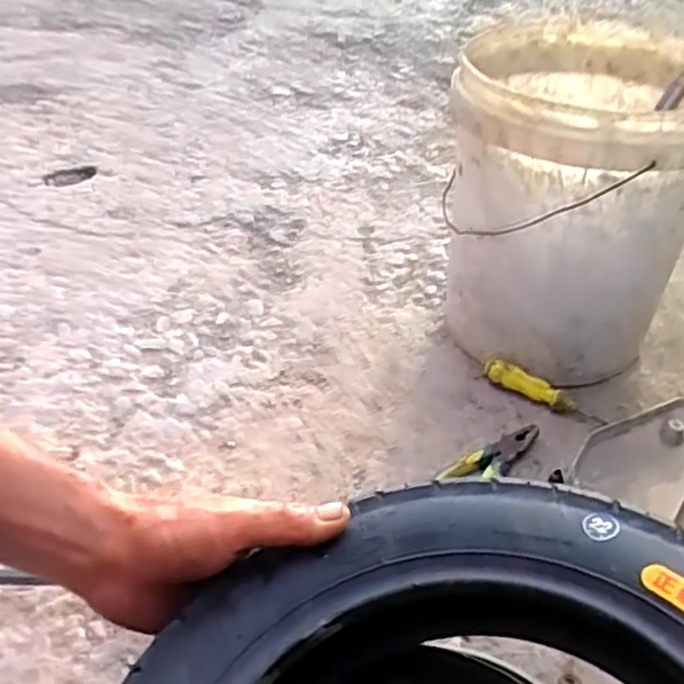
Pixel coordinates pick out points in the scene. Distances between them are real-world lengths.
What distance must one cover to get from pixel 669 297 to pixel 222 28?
1.663 m

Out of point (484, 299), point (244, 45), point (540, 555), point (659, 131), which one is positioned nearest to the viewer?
point (540, 555)

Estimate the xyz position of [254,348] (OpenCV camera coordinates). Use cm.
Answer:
(-11.7, 0.9, 100.8)

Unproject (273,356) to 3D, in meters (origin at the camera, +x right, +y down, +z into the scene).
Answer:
(-0.091, 0.020, 0.997)

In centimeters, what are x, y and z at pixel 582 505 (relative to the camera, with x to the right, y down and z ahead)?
(12.4, 8.5, 38.3)

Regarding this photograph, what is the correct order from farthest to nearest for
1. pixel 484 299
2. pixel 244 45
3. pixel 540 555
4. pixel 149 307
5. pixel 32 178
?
1. pixel 244 45
2. pixel 32 178
3. pixel 149 307
4. pixel 484 299
5. pixel 540 555

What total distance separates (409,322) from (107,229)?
561 mm

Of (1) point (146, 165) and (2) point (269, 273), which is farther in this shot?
(1) point (146, 165)

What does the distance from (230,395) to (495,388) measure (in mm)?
334

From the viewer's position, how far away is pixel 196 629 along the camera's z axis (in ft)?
1.270

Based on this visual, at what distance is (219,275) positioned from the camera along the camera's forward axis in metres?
1.165

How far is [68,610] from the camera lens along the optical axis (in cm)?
70.2

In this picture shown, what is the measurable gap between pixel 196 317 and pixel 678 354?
2.210 ft

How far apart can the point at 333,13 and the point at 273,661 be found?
227.7 cm

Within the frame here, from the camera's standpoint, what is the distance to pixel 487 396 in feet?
3.084

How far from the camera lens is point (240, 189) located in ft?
4.592

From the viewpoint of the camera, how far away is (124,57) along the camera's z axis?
2.051 metres

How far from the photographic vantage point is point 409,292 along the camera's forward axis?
1.125m

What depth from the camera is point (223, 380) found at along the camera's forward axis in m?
0.965

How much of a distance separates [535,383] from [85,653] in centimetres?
57.9

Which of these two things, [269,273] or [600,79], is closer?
[600,79]

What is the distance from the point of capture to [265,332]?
103.8 centimetres

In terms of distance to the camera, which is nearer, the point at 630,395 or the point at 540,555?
the point at 540,555
